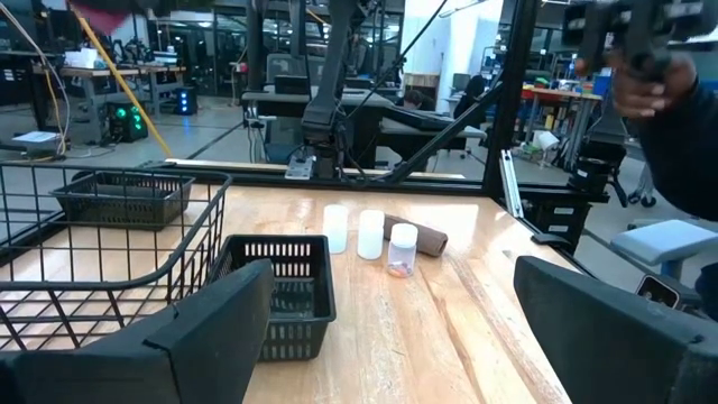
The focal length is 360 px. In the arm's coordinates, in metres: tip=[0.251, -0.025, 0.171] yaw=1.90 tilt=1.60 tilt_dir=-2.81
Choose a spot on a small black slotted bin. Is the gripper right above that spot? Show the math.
Small black slotted bin: pixel (303, 263)
Where the gripper would land: below the picture
Error right in the picture ≈ -0.070 m
Error up in the picture ≈ 0.285 m
Picture right, in the arm's axes = (cos(yaw), sin(yaw)) = (cos(1.90), sin(1.90)) = (-0.323, 0.946)
Picture up, in the arm's axes = (-sin(yaw), cos(yaw)) = (-0.946, -0.323)
Move = error right * picture right + error up * picture up = -0.070 * (-0.323, 0.946) + 0.285 * (-0.946, -0.323) = (-0.247, -0.158) m
New position = tip + move = (0.251, -0.025) + (-0.247, -0.158) = (0.004, -0.183) m
Distance to move = sqrt((-0.247)^2 + (-0.158)^2) = 0.293 m
Lined up (within 0.02 m)? 0.293 >= 0.02, so no
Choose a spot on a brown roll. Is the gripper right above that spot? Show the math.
Brown roll: pixel (432, 240)
Where the gripper would land: below the picture
Error right in the picture ≈ 0.097 m
Error up in the picture ≈ 0.370 m
Picture right, in the arm's axes = (cos(yaw), sin(yaw)) = (cos(1.90), sin(1.90)) = (-0.323, 0.946)
Picture up, in the arm's axes = (-sin(yaw), cos(yaw)) = (-0.946, -0.323)
Move = error right * picture right + error up * picture up = 0.097 * (-0.323, 0.946) + 0.370 * (-0.946, -0.323) = (-0.381, -0.028) m
New position = tip + move = (0.251, -0.025) + (-0.381, -0.028) = (-0.130, -0.053) m
Distance to move = sqrt((-0.381)^2 + (-0.028)^2) = 0.382 m
Lined up (within 0.02 m)? 0.382 >= 0.02, so no
